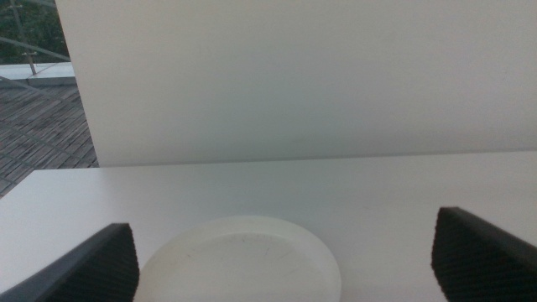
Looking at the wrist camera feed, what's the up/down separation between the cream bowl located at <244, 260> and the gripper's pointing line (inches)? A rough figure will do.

down by 7 in

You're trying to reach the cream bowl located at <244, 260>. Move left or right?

left

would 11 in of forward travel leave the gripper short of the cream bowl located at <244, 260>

no

